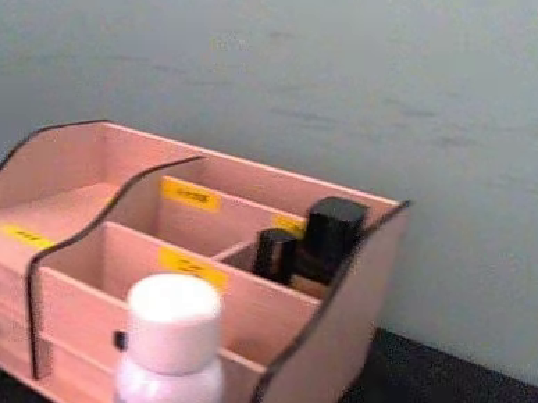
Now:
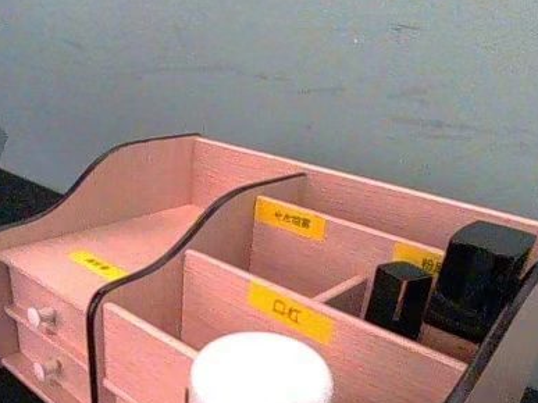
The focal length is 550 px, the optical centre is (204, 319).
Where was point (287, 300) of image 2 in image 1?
[190, 260]
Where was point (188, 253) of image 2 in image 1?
[107, 224]
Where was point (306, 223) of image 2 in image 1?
[204, 198]
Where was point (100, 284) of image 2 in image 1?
[34, 251]
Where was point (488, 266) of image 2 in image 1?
[336, 230]
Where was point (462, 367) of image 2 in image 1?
[317, 303]
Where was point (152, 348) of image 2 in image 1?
[84, 301]
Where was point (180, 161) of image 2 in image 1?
[93, 145]
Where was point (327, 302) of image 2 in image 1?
[222, 260]
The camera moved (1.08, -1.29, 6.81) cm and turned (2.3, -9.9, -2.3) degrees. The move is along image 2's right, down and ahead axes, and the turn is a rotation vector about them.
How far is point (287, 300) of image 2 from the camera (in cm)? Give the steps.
Same point in image 1: (190, 260)
Lens distortion: small
With the camera's turn undone = (190, 260) rotated by (-2.3, 9.9, 2.3) degrees = (287, 283)
Shift in y = 283 − 300 = -17 px
Pixels from centre = 283 − 319 = -36 px
Depth = (focal length × move down − pixels from centre × move ahead) ÷ shift = (550 × (-1.29) − (-36) × 6.81) ÷ (-17) = (-709.5 − (-245.16)) ÷ (-17) = -464.34 ÷ (-17) = 27.3 cm
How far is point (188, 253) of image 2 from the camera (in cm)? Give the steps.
Same point in image 1: (107, 224)
Lens distortion: small
With the camera's turn undone = (107, 224) rotated by (-2.3, 9.9, 2.3) degrees = (207, 246)
Shift in x = 207 − 188 = 19 px
Pixels from centre = 207 − 204 = 3 px
Depth = (focal length × move right − pixels from centre × move ahead) ÷ shift = (550 × 1.08 − 3 × 6.81) ÷ 19 = (594 − 20.43) ÷ 19 = 573.57 ÷ 19 = 30.2 cm
